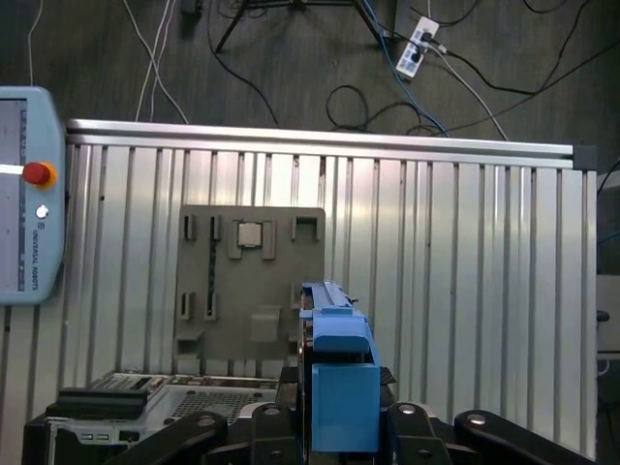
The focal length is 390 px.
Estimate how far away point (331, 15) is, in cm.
143.7
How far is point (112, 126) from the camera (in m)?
0.557
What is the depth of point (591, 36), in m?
1.469
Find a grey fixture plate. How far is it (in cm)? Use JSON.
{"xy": [252, 291], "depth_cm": 54.3}
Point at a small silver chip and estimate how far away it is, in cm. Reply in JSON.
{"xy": [252, 233], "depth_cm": 54.0}
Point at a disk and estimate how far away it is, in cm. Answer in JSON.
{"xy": [338, 386], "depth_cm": 11.8}
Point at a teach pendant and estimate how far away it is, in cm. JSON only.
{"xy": [24, 194], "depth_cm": 51.4}
